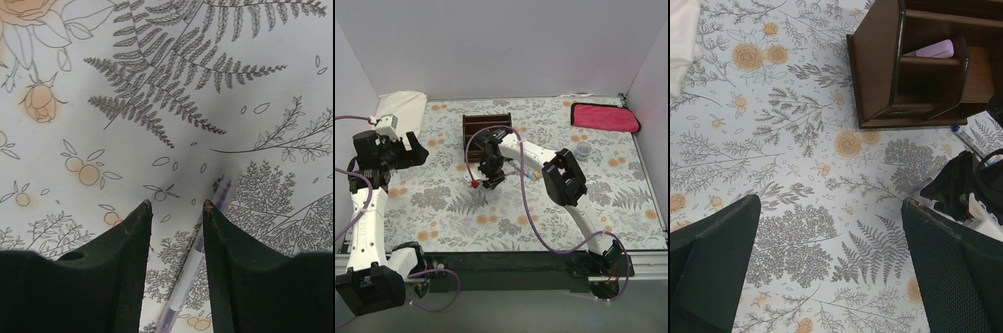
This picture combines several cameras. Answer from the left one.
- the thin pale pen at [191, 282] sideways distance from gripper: 10mm to the right
